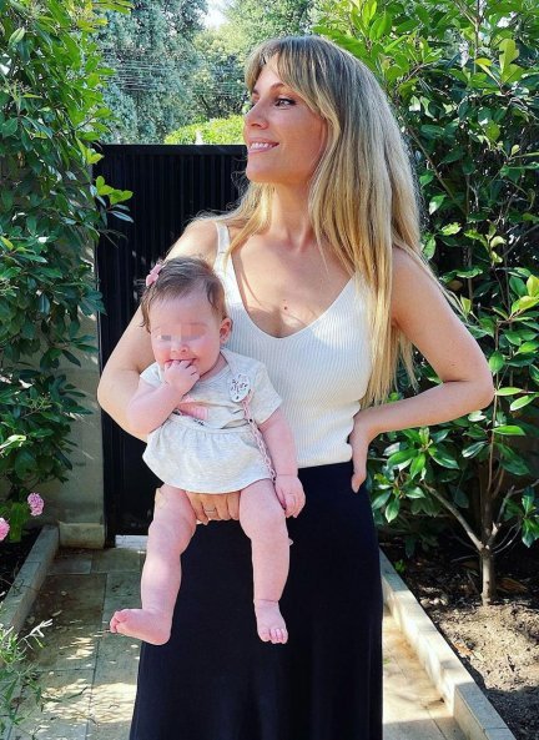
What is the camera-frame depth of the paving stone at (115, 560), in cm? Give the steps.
Edges: (92, 560), (142, 560)
Actual size across the view ≈ 27.2 cm
Size in the image = 142 - 92 = 50 px
Focal length ≈ 790 px
Distance = focal length * actual size / size in the image = 790 * 27.2 / 50 = 429.8 cm
